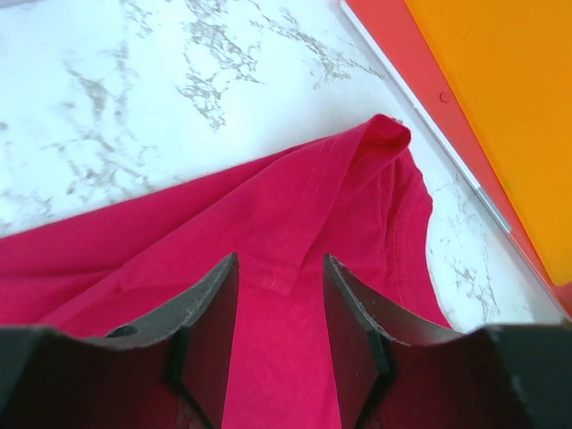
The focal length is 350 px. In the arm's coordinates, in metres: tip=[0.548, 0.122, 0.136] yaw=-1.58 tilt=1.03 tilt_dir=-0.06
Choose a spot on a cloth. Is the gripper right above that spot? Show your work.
Cloth: at (344, 196)
Where the gripper would land: (267, 267)
Gap right in the image ≈ 0.056 m
Gap up in the image ≈ 0.052 m
Image right, in the arm's axes = (cos(yaw), sin(yaw)) = (cos(-1.58), sin(-1.58)) = (-0.009, -1.000)
Image up, in the arm's axes = (-sin(yaw), cos(yaw)) = (1.000, -0.009)
Move = gap right × image right + gap up × image up = 0.056 × (-0.009, -1.000) + 0.052 × (1.000, -0.009) = (0.051, -0.056) m
New position = tip + move = (0.548, 0.122) + (0.051, -0.056) = (0.599, 0.066) m
Length of the move = √(0.051² + (-0.056)²) = 0.076 m
Lined up (within 0.02 m)? 0.076 ≥ 0.02, so no
